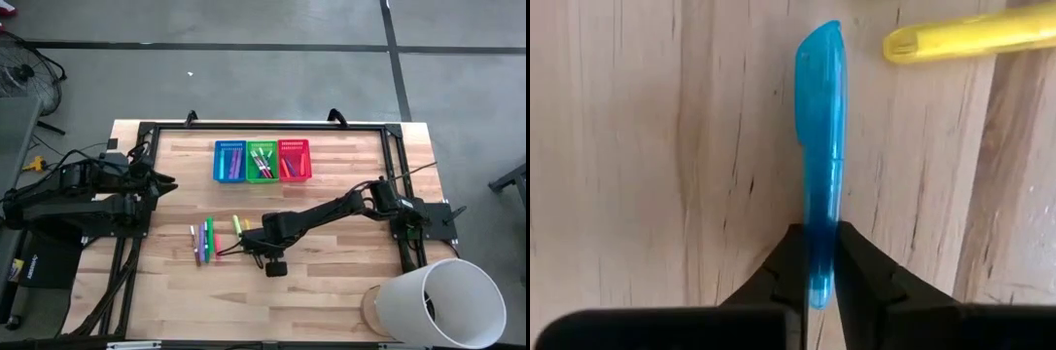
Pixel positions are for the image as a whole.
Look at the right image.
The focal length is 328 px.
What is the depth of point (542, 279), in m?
0.090
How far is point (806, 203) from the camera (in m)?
0.085
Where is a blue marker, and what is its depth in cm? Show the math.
Position in the image: (821, 142)
Edges: (820, 26), (820, 309)
Span in the image = 309 - 26 = 283 px
Actual span ≈ 7.3 cm
Depth = focal length × actual span / span in the image = 328 × 7.3 / 283 = 8.5 cm
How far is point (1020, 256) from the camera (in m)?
0.092
